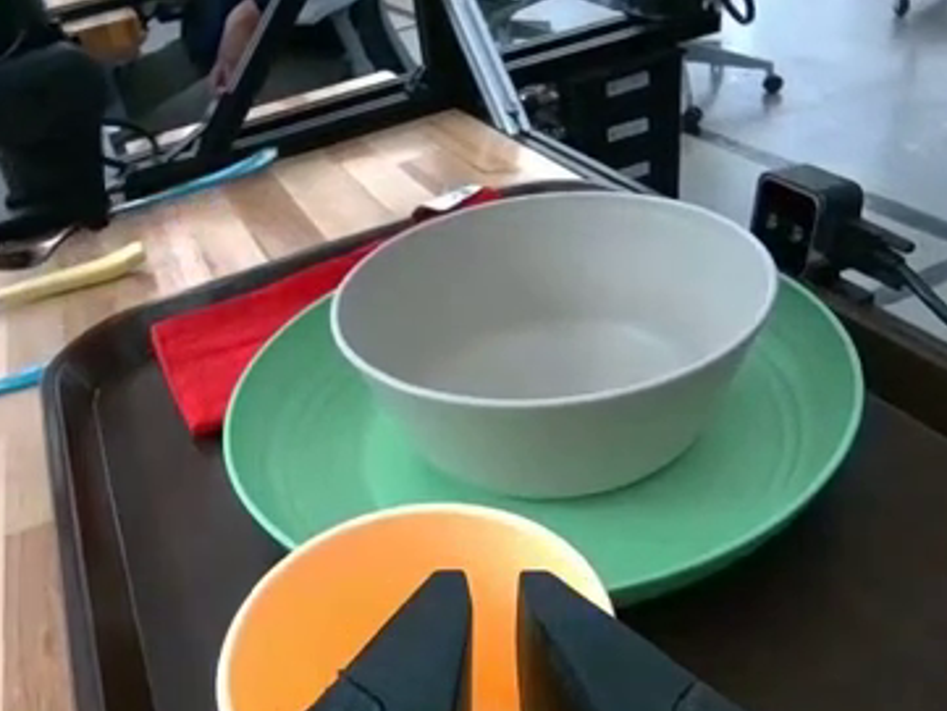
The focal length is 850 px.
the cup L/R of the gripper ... Left.
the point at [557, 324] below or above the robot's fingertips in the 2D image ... Above.
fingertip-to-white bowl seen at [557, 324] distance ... 32.5 cm.
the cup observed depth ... 21.9 cm.
